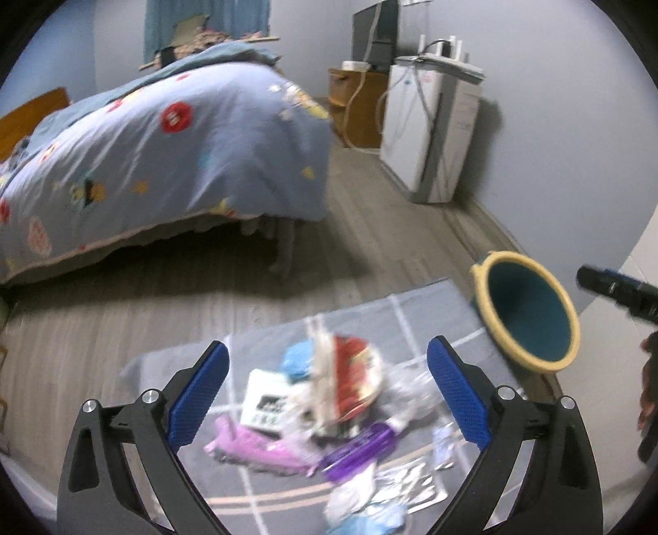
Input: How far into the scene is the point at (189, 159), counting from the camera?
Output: approx. 455 millimeters
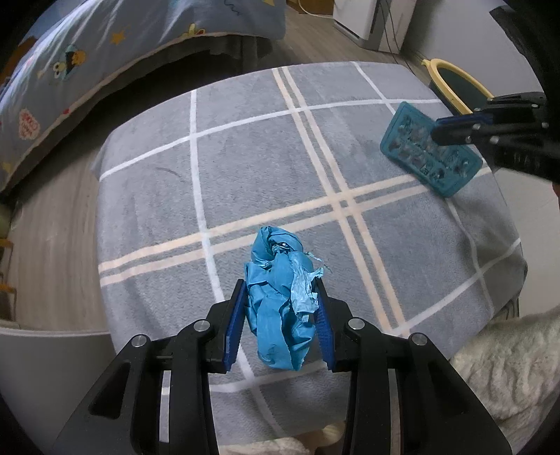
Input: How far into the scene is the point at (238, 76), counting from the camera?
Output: approx. 242 millimeters
